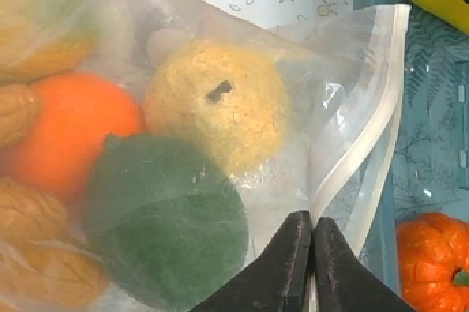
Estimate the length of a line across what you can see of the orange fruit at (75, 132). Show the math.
Actual size ≈ 5.7 cm
Edge pixels: (49, 191), (101, 78)
Size in pixels = √((101 − 49)² + (191 − 78)²) = 124 px
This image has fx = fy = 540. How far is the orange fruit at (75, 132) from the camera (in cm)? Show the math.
Distance from the camera = focal length × actual size ÷ size in pixels = 540 × 5.7 ÷ 124 = 24.8 cm
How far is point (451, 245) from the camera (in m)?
0.381
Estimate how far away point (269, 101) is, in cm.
25.8
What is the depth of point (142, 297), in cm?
22.6
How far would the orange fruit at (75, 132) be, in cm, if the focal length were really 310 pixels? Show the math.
Distance from the camera = focal length × actual size ÷ size in pixels = 310 × 5.7 ÷ 124 = 14.2 cm
